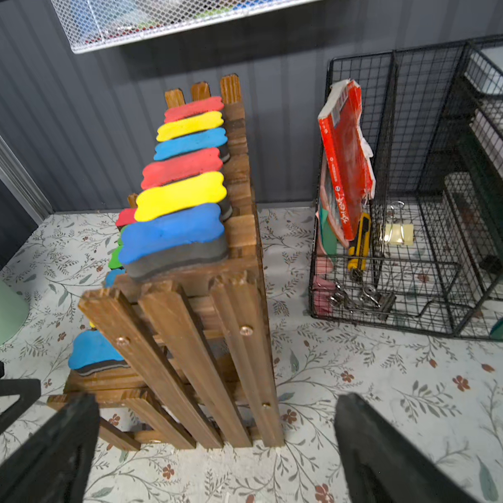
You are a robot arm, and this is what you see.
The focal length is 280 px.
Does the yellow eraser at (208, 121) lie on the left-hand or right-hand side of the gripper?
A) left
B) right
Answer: A
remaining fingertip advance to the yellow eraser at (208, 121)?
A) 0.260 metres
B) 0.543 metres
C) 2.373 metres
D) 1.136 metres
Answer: A
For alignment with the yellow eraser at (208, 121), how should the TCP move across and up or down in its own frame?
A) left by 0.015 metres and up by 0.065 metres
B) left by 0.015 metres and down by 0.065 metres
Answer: A
